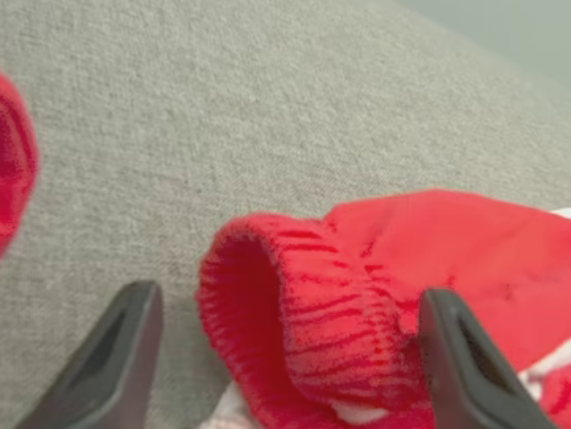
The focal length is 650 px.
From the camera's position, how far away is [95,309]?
112 millimetres

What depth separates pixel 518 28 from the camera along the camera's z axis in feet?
2.384

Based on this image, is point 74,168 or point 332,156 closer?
point 74,168

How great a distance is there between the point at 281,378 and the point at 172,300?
0.093 feet

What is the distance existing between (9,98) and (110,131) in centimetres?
7.5

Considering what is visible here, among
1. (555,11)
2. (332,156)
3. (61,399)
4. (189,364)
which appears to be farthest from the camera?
(555,11)

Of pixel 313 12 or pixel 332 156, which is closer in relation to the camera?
pixel 332 156

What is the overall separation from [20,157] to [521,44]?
75.5cm

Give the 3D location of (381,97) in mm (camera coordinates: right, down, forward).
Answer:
(34, -42, 234)

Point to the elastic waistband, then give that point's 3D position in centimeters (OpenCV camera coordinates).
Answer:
(319, 306), at (0.6, 1.5, 10.2)

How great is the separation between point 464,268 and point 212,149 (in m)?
0.066

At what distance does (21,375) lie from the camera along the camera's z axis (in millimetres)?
98

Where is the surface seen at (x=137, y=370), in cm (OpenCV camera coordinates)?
(-2.0, 2.1, 8.4)

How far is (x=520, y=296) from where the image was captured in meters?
0.140

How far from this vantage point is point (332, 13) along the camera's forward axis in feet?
0.874

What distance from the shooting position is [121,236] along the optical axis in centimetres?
12.6

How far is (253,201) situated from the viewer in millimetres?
156

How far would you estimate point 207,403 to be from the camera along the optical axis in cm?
11.5
